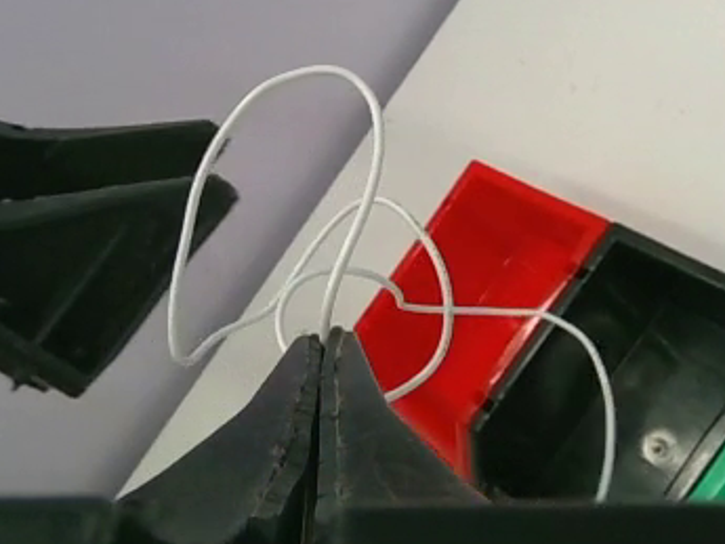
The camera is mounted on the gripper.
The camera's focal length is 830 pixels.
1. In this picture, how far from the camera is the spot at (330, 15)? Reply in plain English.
Around 71.7 centimeters.
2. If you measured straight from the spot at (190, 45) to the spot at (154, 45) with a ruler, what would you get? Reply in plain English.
About 3.0 centimeters apart.
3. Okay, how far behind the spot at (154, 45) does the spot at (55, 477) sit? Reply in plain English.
Estimated 10.6 centimeters.
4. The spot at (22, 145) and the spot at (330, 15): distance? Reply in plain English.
That's roughly 44.8 centimeters.
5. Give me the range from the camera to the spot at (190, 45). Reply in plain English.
Somewhere near 65.7 centimeters.
